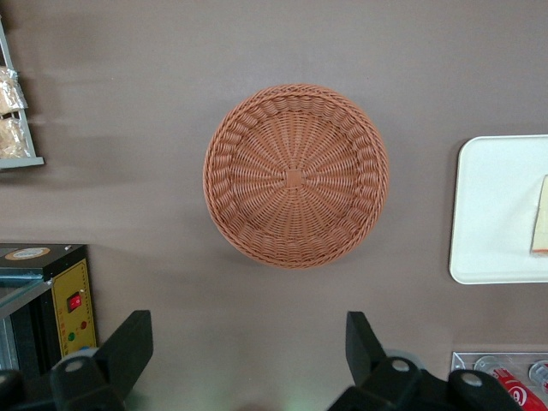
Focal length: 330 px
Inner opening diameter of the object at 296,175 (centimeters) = 27.6
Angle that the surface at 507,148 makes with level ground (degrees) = 1
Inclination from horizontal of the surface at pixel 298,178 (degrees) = 1
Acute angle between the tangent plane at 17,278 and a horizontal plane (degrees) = 19
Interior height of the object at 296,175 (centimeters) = 4.6
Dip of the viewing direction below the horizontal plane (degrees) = 79
